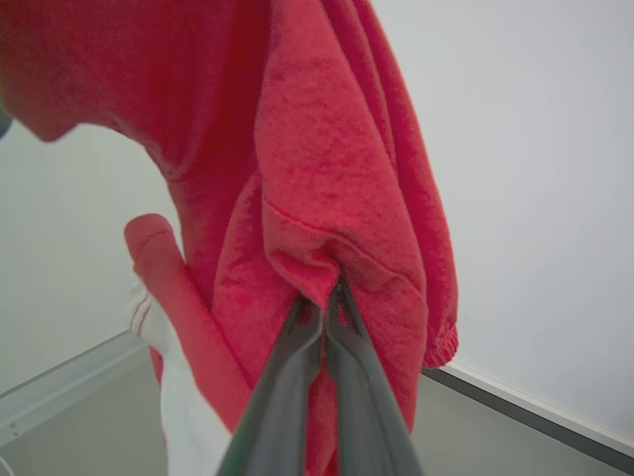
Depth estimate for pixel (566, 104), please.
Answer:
Around 398 mm
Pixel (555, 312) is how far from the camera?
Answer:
Around 453 mm
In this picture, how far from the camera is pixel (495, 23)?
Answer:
Around 425 mm
